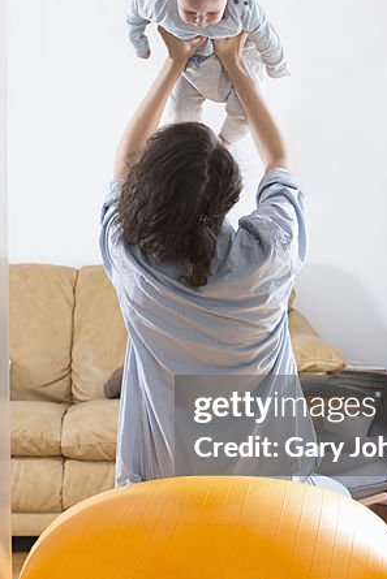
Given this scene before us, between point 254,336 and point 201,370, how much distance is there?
14 centimetres

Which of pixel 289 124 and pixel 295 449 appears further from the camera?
pixel 289 124

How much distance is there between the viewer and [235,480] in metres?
2.59

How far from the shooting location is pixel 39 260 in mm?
5371

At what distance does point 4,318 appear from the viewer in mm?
2675

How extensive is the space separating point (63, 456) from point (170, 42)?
148 cm

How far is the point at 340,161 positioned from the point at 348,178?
8 centimetres

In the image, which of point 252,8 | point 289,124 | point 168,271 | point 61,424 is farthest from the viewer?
point 289,124

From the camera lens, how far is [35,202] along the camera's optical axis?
5.35 metres

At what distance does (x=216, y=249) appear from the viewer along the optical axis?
293 cm

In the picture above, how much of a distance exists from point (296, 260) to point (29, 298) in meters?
2.10

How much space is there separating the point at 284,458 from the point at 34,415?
160cm

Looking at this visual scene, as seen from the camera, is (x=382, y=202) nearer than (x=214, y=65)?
No

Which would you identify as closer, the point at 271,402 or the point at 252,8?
the point at 271,402

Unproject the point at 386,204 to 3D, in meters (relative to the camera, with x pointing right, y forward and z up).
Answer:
(0.78, 5.27, 0.34)

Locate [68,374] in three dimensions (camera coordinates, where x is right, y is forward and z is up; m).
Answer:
(-0.46, 4.86, -0.31)

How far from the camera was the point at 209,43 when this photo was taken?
12.6 ft

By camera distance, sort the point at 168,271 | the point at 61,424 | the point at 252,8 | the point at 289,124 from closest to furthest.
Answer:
the point at 168,271, the point at 252,8, the point at 61,424, the point at 289,124

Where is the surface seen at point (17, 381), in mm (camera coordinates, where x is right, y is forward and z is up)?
(-638, 4845, -334)

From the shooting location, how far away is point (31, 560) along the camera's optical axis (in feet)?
8.51

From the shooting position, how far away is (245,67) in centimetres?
397

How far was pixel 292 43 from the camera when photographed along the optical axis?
5.28 m

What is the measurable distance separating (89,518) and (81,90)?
3.08 metres
